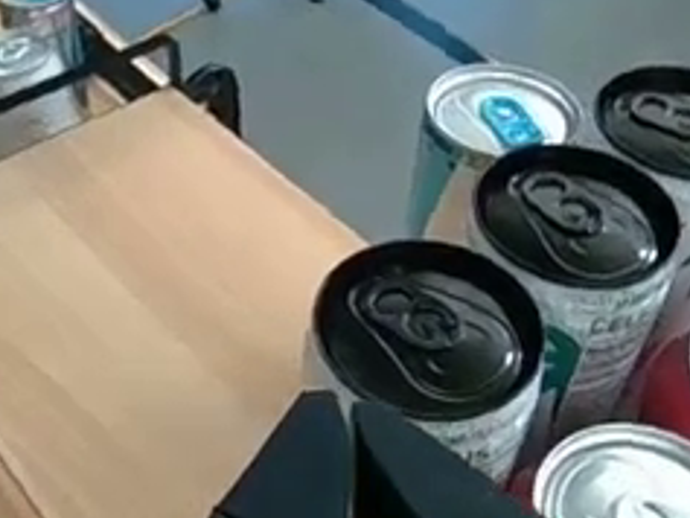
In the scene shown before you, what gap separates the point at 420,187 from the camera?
0.331m

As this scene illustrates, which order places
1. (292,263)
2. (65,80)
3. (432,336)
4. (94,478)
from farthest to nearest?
(65,80), (292,263), (94,478), (432,336)

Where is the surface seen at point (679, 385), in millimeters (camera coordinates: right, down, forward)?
(88, 34, 257)

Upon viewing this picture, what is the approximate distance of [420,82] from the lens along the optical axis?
2.271 metres

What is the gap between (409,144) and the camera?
210.4 cm

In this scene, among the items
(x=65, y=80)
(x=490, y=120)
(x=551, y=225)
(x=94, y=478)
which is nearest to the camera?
(x=551, y=225)

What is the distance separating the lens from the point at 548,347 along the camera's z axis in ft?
0.776

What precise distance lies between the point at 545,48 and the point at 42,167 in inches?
82.61

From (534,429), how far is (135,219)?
27.2 cm

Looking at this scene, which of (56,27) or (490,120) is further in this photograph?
(56,27)

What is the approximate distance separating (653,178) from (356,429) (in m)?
0.195

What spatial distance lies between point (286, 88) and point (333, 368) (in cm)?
205.3

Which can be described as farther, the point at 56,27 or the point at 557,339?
the point at 56,27

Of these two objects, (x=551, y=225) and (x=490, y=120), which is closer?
(x=551, y=225)

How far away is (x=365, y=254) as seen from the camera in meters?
0.236

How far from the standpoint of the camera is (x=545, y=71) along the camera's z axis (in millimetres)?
2342

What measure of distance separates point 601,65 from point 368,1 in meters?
0.624

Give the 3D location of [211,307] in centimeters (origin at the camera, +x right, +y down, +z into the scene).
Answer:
(-6.1, 2.2, 42.6)

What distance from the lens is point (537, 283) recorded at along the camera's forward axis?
233 mm

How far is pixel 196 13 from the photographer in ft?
7.917

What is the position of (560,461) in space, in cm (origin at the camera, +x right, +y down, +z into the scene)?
(5.2, 4.9, 23.3)

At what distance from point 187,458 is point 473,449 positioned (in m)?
0.183

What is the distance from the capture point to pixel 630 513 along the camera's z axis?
0.743 feet
